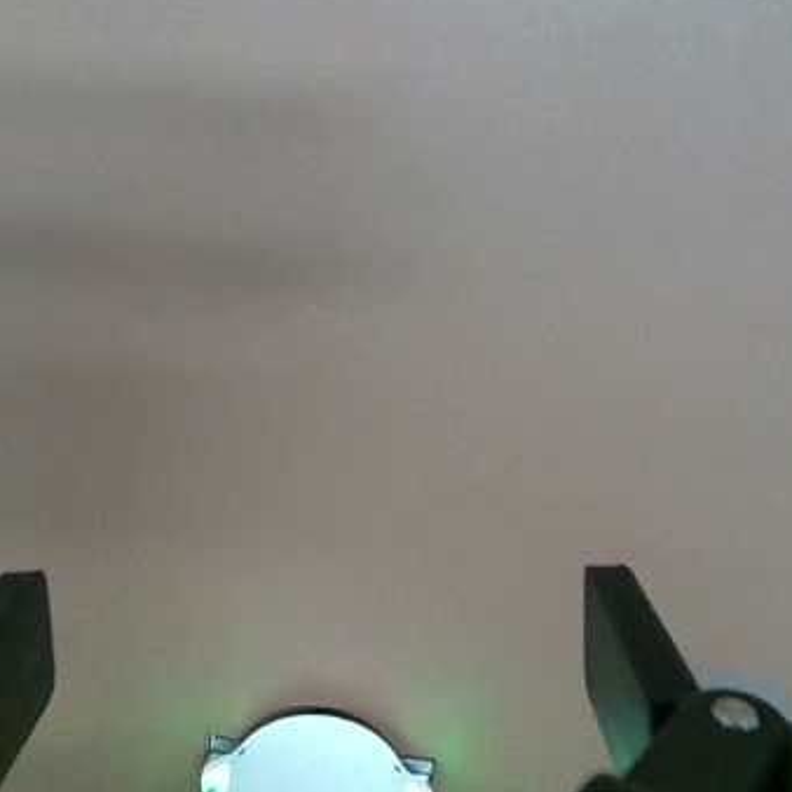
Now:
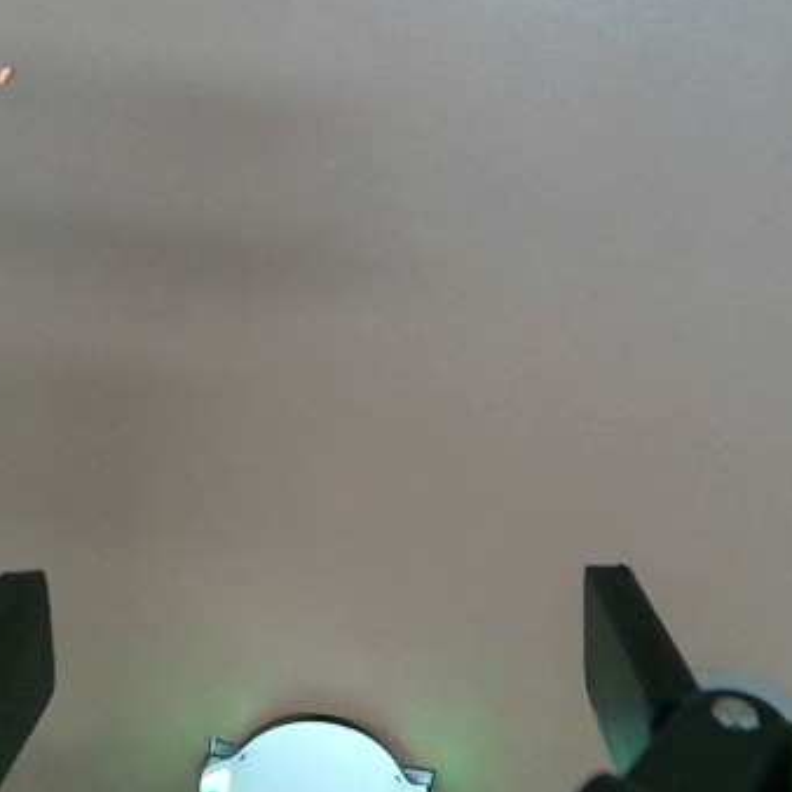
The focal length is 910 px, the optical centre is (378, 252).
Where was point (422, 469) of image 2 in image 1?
[409, 459]
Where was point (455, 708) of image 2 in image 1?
[452, 697]
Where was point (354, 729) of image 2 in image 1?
[354, 721]
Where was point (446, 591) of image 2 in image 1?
[438, 580]
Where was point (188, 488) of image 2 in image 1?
[176, 485]
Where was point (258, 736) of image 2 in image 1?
[257, 731]
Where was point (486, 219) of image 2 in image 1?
[460, 205]
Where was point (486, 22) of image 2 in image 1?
[451, 8]
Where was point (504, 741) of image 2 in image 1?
[503, 728]
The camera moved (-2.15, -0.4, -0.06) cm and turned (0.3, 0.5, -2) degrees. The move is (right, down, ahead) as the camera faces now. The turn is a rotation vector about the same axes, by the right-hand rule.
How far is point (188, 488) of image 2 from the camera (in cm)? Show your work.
Same point in image 1: (176, 485)
Lens distortion: small
With the camera's turn undone = (176, 485) rotated by (-0.3, -0.5, 2) degrees = (159, 483)
Parallax in x = 159 - 188 = -29 px
Pixels from centre = 159 - 378 = -219 px
Depth = (focal length · move right - pixels from centre · move ahead) / parallax = (910 · (-2.15) - (-219) · (-0.06)) / (-29) = (-1956.5 - 13.14) / (-29) = -1969.64 / (-29) = 67.9 cm
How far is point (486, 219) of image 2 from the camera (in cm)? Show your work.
Same point in image 1: (460, 205)
Lens distortion: small
With the camera's turn undone = (460, 205) rotated by (-0.3, -0.5, 2) degrees = (453, 213)
Parallax in x = 453 - 486 = -33 px
Pixels from centre = 453 - 378 = 75 px
Depth = (focal length · move right - pixels from centre · move ahead) / parallax = (910 · (-2.15) - 75 · (-0.06)) / (-33) = (-1956.5 - (-4.5)) / (-33) = -1952 / (-33) = 59.2 cm
